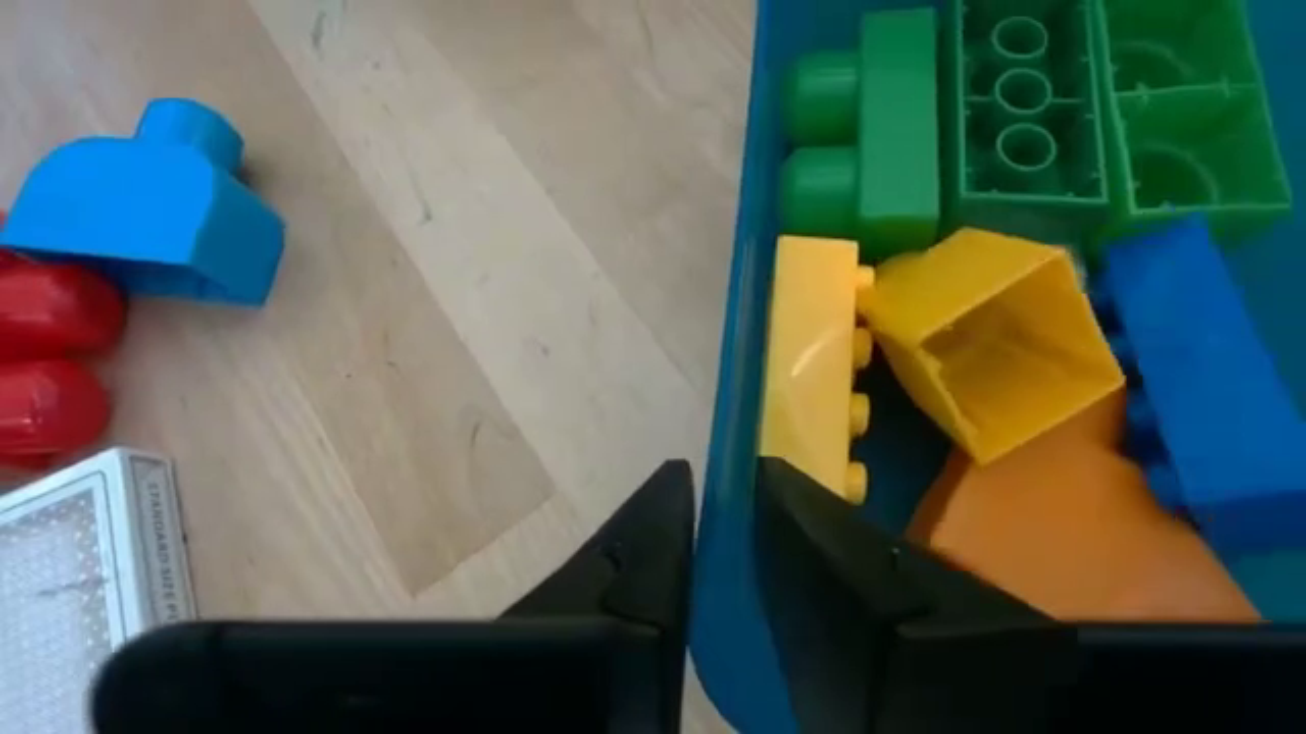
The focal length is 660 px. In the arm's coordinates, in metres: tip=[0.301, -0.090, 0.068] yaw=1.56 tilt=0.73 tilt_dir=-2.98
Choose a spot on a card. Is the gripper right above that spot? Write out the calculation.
Card: at (84, 551)
Spot straight below the gripper: (736, 533)
Offset right in the image ≈ -0.168 m
Offset up in the image ≈ -0.006 m
Image right, in the arm's axes = (cos(yaw), sin(yaw)) = (cos(1.56), sin(1.56)) = (0.011, 1.000)
Image up, in the arm's axes = (-sin(yaw), cos(yaw)) = (-1.000, 0.011)
Move = offset right * image right + offset up * image up = -0.168 * (0.011, 1.000) + (-0.006) * (-1.000, 0.011) = (0.004, -0.168) m
Target = tip + move = (0.301, -0.090) + (0.004, -0.168) = (0.305, -0.258) m
Length of the move = sqrt(0.004^2 + (-0.168)^2) = 0.168 m
Lined up (within 0.02 m)? 0.168 >= 0.02, so no
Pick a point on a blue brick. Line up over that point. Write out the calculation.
Blue brick: at (152, 194)
Spot straight below the gripper: (736, 533)
Offset right in the image ≈ -0.160 m
Offset up in the image ≈ 0.091 m
Image right, in the arm's axes = (cos(yaw), sin(yaw)) = (cos(1.56), sin(1.56)) = (0.011, 1.000)
Image up, in the arm's axes = (-sin(yaw), cos(yaw)) = (-1.000, 0.011)
Move = offset right * image right + offset up * image up = -0.160 * (0.011, 1.000) + 0.091 * (-1.000, 0.011) = (-0.093, -0.159) m
Target = tip + move = (0.301, -0.090) + (-0.093, -0.159) = (0.208, -0.249) m
Length of the move = sqrt((-0.093)^2 + (-0.159)^2) = 0.184 m
Lined up already (within 0.02 m)? 0.184 >= 0.02, so no
